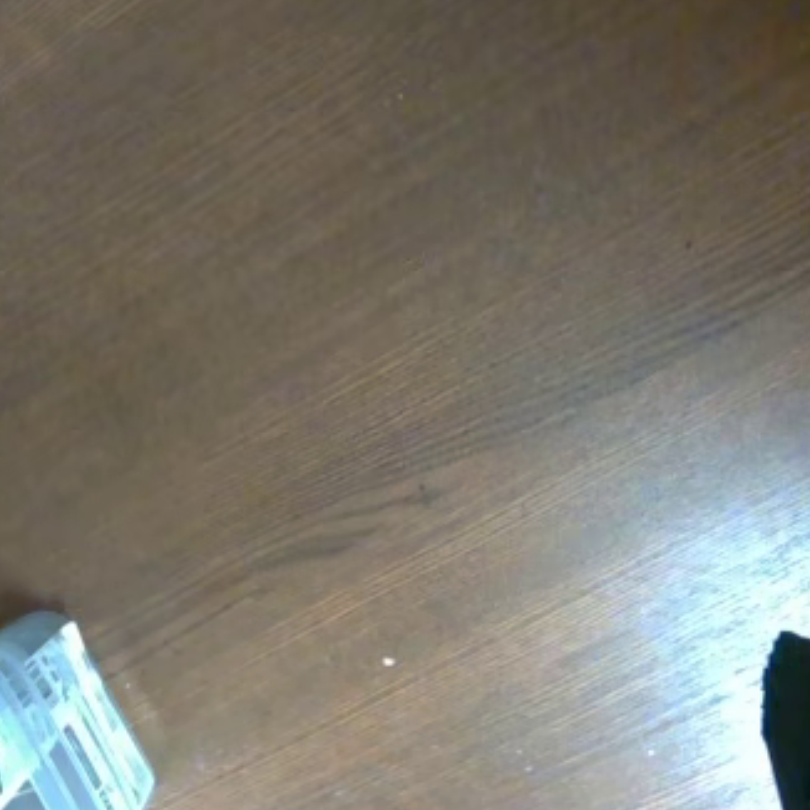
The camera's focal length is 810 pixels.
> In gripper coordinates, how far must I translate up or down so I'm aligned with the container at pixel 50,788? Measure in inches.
It's 7.8 inches down.
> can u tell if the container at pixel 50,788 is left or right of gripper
The answer is left.
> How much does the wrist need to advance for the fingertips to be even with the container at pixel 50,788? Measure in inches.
Roughly 5.8 inches.
